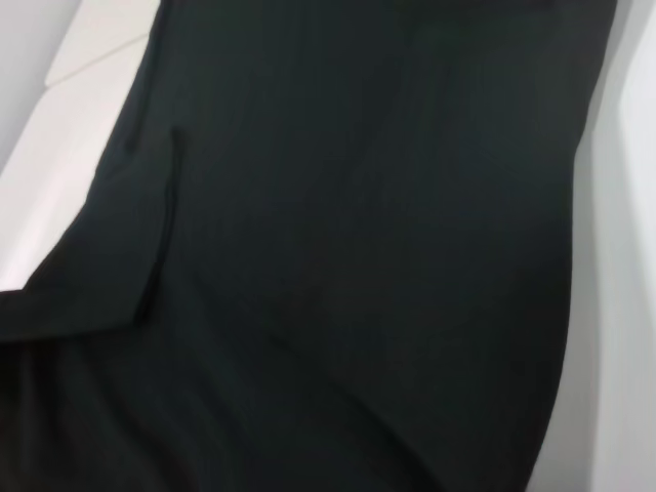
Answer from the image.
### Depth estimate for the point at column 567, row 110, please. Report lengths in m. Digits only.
0.289

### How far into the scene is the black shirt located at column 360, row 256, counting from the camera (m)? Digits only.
0.327

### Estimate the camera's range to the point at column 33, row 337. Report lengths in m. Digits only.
0.496

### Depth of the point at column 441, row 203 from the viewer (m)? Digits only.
0.306

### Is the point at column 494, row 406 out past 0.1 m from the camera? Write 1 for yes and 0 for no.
1

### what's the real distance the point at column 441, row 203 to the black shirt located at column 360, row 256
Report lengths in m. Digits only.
0.052

